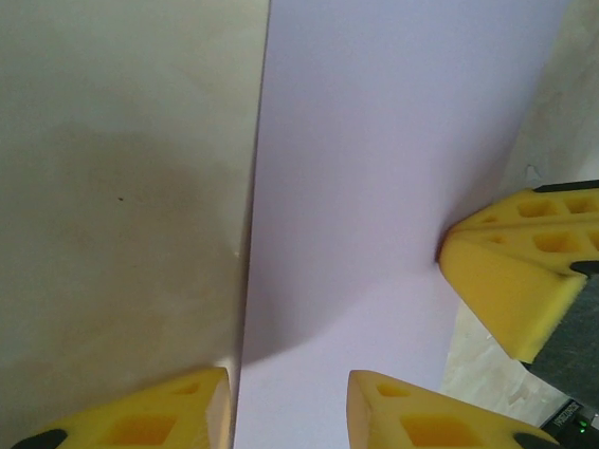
In this photo, of the spot at (367, 32) and the spot at (568, 422), the one closer to the camera is the spot at (367, 32).
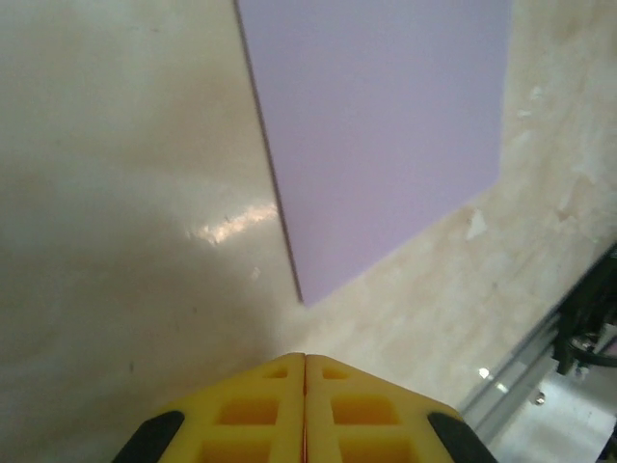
In this photo, of the spot at (325, 79) and the spot at (559, 339), the one closer to the camera is the spot at (325, 79).
